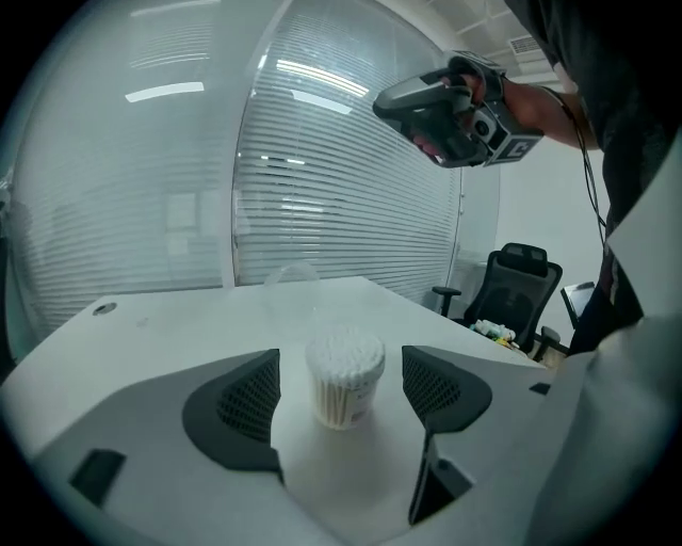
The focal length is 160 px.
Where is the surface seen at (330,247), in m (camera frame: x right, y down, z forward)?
(-0.034, -0.079, 0.492)

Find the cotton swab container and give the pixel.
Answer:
(344, 375)

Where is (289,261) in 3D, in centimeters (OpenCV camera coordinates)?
(-15.0, -3.4, 44.5)

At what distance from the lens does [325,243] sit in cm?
48.0

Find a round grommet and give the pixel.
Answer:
(102, 308)

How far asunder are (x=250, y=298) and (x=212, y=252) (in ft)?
0.532

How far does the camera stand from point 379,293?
0.397 meters

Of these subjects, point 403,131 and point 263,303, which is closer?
point 403,131

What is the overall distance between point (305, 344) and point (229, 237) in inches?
12.47

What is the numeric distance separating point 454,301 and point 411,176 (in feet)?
3.185

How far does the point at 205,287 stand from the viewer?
34.5cm

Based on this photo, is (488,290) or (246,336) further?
(488,290)

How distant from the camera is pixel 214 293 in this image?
0.326 metres

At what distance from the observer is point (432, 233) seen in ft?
2.317

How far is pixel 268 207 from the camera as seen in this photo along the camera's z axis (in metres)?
0.381

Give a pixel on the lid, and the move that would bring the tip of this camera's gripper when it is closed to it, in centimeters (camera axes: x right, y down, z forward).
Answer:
(291, 278), offset (-15.6, -3.8, 35.0)

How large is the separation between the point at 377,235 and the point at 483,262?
4.092 ft

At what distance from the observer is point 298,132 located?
353 mm

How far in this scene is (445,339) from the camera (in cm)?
21.6

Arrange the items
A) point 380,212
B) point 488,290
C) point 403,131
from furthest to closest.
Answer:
1. point 488,290
2. point 380,212
3. point 403,131
